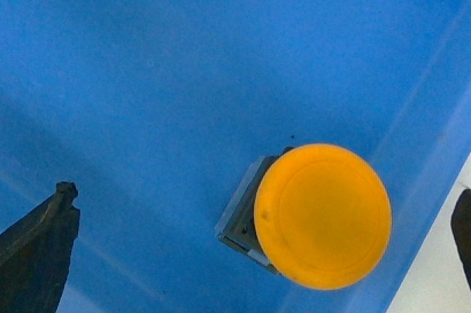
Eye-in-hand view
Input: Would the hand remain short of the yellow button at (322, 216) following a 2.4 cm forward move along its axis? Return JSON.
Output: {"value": false}
